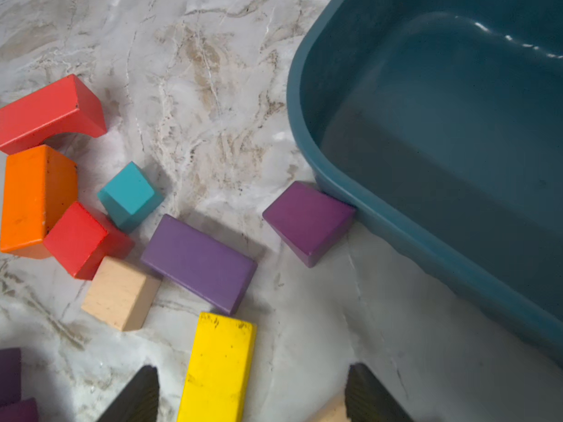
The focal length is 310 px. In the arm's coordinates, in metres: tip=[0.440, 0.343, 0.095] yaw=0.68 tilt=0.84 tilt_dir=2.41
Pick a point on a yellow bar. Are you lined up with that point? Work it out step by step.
Yellow bar: at (215, 398)
Spot straight below the gripper: (279, 359)
Offset right in the image ~ -0.030 m
Offset up in the image ~ -0.016 m
Image right, in the arm's axes = (cos(yaw), sin(yaw)) = (cos(0.68), sin(0.68)) = (0.778, 0.629)
Image up, in the arm's axes = (-sin(yaw), cos(yaw)) = (-0.629, 0.778)
Move = offset right * image right + offset up * image up = -0.030 * (0.778, 0.629) + (-0.016) * (-0.629, 0.778) = (-0.013, -0.031) m
Goal = tip + move = (0.440, 0.343) + (-0.013, -0.031) = (0.427, 0.312) m
Length of the move = sqrt((-0.013)**2 + (-0.031)**2) = 0.034 m
Lined up (within 0.02 m)? 0.034 >= 0.02, so no
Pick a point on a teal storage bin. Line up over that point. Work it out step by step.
Teal storage bin: at (300, 133)
Spot straight below the gripper: (279, 359)
Offset right in the image ~ 0.018 m
Offset up in the image ~ 0.081 m
Image right, in the arm's axes = (cos(yaw), sin(yaw)) = (cos(0.68), sin(0.68)) = (0.778, 0.629)
Image up, in the arm's axes = (-sin(yaw), cos(yaw)) = (-0.629, 0.778)
Move = offset right * image right + offset up * image up = 0.018 * (0.778, 0.629) + 0.081 * (-0.629, 0.778) = (-0.037, 0.074) m
Goal = tip + move = (0.440, 0.343) + (-0.037, 0.074) = (0.403, 0.417) m
Length of the move = sqrt((-0.037)**2 + 0.074**2) = 0.083 m
Already lined up (within 0.02 m)? 0.083 >= 0.02, so no
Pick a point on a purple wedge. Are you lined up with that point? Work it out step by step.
Purple wedge: at (308, 221)
Spot straight below the gripper: (279, 359)
Offset right in the image ~ 0.019 m
Offset up in the image ~ 0.060 m
Image right, in the arm's axes = (cos(yaw), sin(yaw)) = (cos(0.68), sin(0.68)) = (0.778, 0.629)
Image up, in the arm's axes = (-sin(yaw), cos(yaw)) = (-0.629, 0.778)
Move = offset right * image right + offset up * image up = 0.019 * (0.778, 0.629) + 0.060 * (-0.629, 0.778) = (-0.023, 0.059) m
Goal = tip + move = (0.440, 0.343) + (-0.023, 0.059) = (0.417, 0.402) m
Length of the move = sqrt((-0.023)**2 + 0.059**2) = 0.063 m
Lined up (within 0.02 m)? 0.063 >= 0.02, so no
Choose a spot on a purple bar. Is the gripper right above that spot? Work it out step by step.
Purple bar: at (199, 264)
Spot straight below the gripper: (279, 359)
Offset right in the image ~ -0.041 m
Offset up in the image ~ 0.045 m
Image right, in the arm's axes = (cos(yaw), sin(yaw)) = (cos(0.68), sin(0.68)) = (0.778, 0.629)
Image up, in the arm's axes = (-sin(yaw), cos(yaw)) = (-0.629, 0.778)
Move = offset right * image right + offset up * image up = -0.041 * (0.778, 0.629) + 0.045 * (-0.629, 0.778) = (-0.060, 0.009) m
Goal = tip + move = (0.440, 0.343) + (-0.060, 0.009) = (0.380, 0.352) m
Length of the move = sqrt((-0.060)**2 + 0.009**2) = 0.061 m
Lined up (within 0.02 m)? 0.061 >= 0.02, so no
